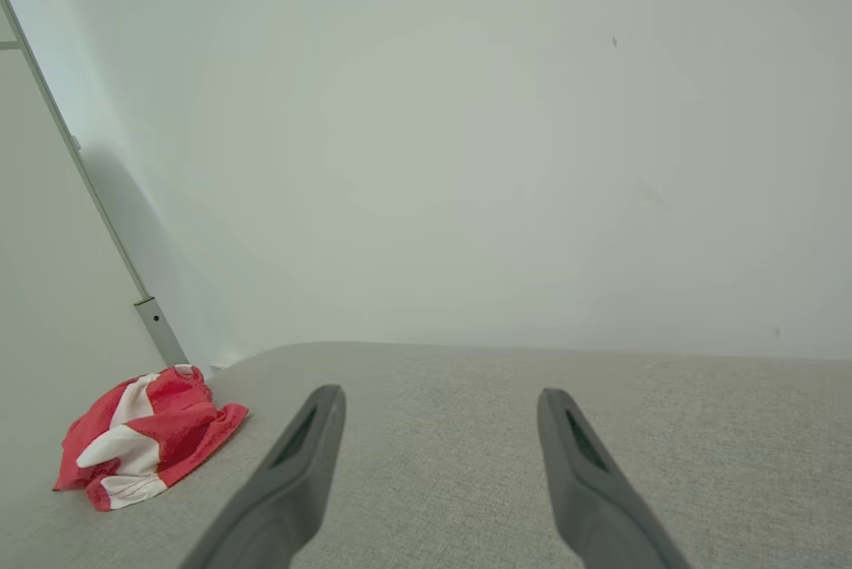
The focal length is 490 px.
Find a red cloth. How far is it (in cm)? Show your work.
Position in the image: (152, 429)
Endpoints: (82, 488), (205, 384)
Size in pixels = √((205 − 82)² + (488 − 384)²) = 161 px
Actual size ≈ 12.7 cm
Distance from the camera = focal length × actual size / size in pixels = 490 × 12.7 / 161 = 38.7 cm
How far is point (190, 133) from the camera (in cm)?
89.0
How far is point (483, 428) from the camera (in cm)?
31.7
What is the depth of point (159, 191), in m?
1.029
